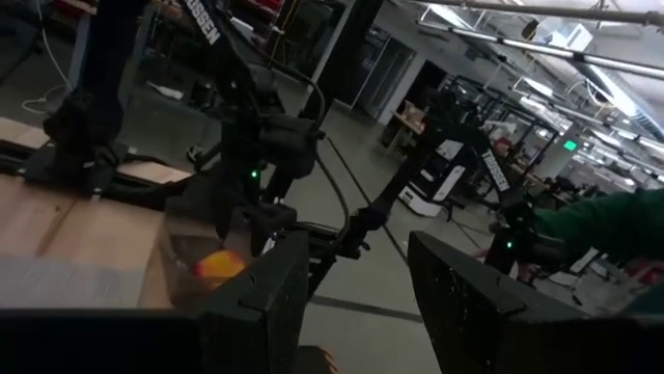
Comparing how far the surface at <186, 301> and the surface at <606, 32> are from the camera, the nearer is the surface at <186, 301>.
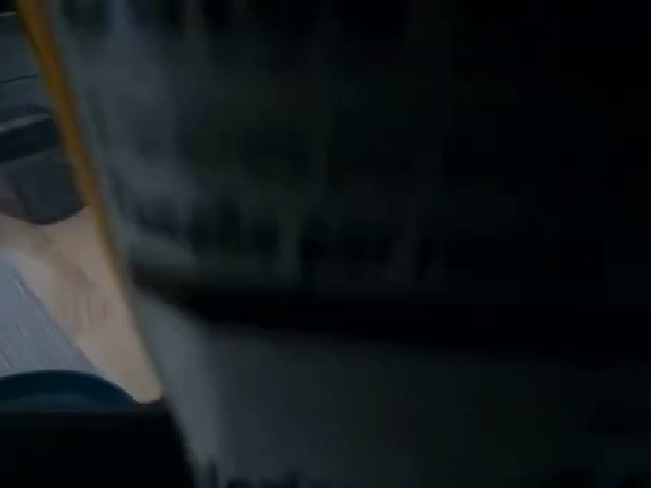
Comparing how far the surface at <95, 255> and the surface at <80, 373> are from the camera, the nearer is the surface at <80, 373>.
